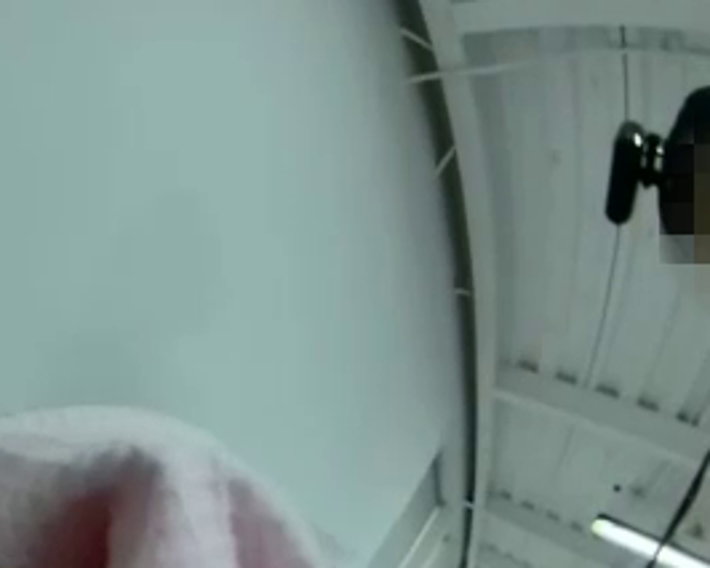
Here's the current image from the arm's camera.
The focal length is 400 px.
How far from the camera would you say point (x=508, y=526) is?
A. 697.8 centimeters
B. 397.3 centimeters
B.
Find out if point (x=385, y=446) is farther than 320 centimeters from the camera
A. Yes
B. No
B.
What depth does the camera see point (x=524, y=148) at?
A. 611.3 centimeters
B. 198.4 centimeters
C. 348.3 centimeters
B.
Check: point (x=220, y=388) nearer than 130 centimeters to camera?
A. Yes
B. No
A.
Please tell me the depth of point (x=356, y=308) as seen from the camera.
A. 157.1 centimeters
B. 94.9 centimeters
A.
